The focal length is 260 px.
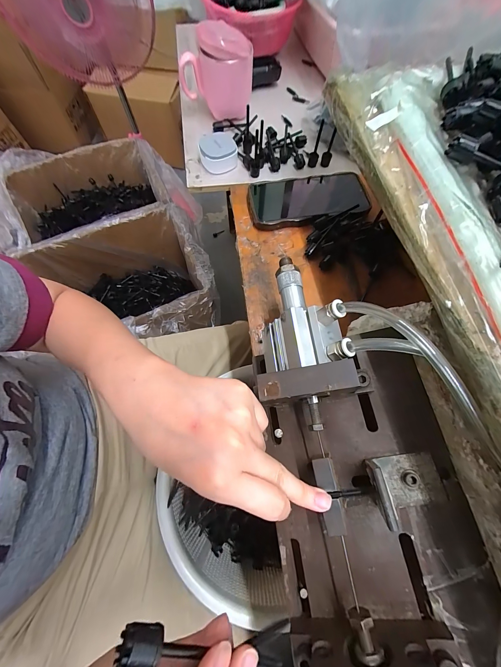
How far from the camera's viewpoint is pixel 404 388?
229 mm

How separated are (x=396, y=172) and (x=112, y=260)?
2.599 feet

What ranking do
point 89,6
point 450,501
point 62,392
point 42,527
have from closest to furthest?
1. point 450,501
2. point 42,527
3. point 62,392
4. point 89,6

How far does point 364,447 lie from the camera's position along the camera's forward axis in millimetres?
218

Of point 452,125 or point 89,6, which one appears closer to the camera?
point 452,125

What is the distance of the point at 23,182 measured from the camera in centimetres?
81.2

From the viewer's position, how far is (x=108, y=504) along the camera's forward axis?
13.22 inches

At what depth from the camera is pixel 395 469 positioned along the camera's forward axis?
204 mm

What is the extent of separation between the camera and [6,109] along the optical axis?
1.354 meters

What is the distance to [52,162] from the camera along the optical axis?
2.624ft

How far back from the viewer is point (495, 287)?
0.489 feet

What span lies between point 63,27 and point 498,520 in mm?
1207

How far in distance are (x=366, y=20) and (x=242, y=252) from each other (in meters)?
0.352

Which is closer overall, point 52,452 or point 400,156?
point 400,156

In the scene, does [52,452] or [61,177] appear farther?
[61,177]

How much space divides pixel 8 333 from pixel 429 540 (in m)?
0.373

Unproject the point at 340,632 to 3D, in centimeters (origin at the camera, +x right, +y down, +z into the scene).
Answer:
(6.2, 20.7, 17.8)

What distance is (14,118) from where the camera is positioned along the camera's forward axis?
140.3cm

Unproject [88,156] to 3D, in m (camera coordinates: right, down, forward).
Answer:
(-0.525, -0.572, 0.830)

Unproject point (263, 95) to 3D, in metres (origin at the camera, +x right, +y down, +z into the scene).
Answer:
(0.025, -0.442, 0.477)

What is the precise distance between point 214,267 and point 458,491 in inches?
48.35

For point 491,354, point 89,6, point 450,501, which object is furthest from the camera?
point 89,6

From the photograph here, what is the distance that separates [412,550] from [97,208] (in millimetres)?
1057
